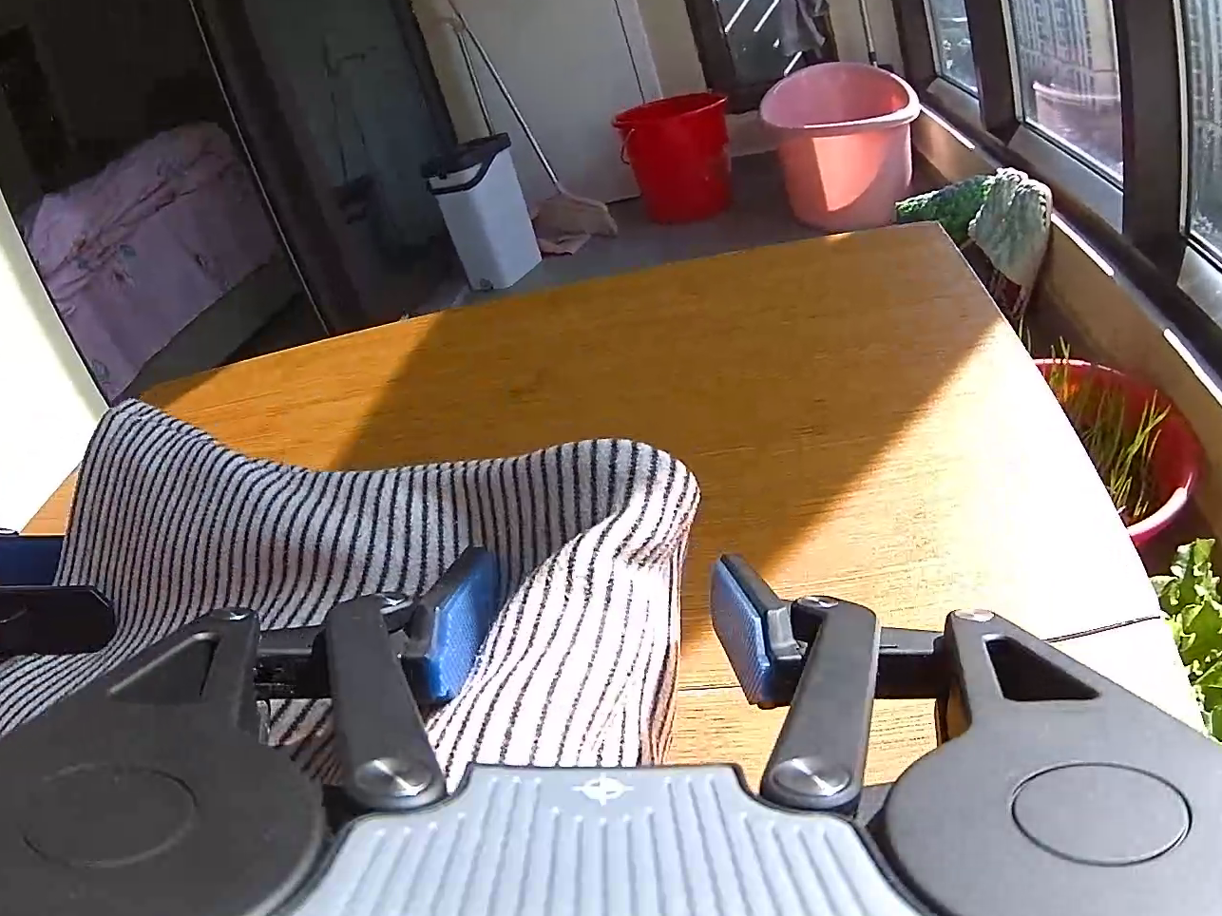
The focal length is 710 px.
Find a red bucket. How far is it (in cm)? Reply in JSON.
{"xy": [677, 153], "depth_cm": 189.6}
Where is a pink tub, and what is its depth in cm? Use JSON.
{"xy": [843, 143], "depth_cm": 153.7}
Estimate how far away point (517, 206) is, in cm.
192.4
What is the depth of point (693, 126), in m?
1.856
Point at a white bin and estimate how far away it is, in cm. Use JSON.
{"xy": [482, 210], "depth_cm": 181.0}
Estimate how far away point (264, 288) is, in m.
2.058
